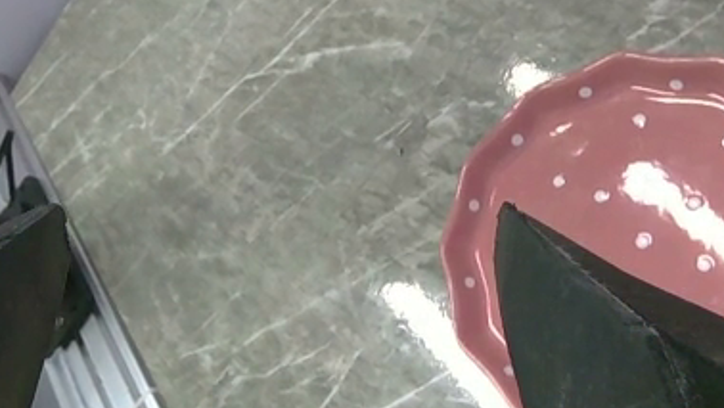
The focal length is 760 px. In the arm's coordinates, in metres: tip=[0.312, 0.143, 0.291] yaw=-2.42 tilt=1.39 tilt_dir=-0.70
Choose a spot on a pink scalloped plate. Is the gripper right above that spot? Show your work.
Pink scalloped plate: pixel (678, 167)
Where the gripper would land: (683, 381)
Offset right in the picture ≈ 0.021 m
Offset up in the picture ≈ 0.098 m
Picture right, in the arm's axes = (cos(yaw), sin(yaw)) = (cos(-2.42), sin(-2.42)) = (-0.751, -0.661)
Picture up, in the arm's axes = (-sin(yaw), cos(yaw)) = (0.661, -0.751)
Move = offset right × picture right + offset up × picture up = 0.021 × (-0.751, -0.661) + 0.098 × (0.661, -0.751) = (0.049, -0.087) m
New position = tip + move = (0.312, 0.143) + (0.049, -0.087) = (0.361, 0.056) m
Distance to move = √(0.049² + (-0.087)²) = 0.100 m
Lined up (within 0.02 m)? 0.100 ≥ 0.02, so no
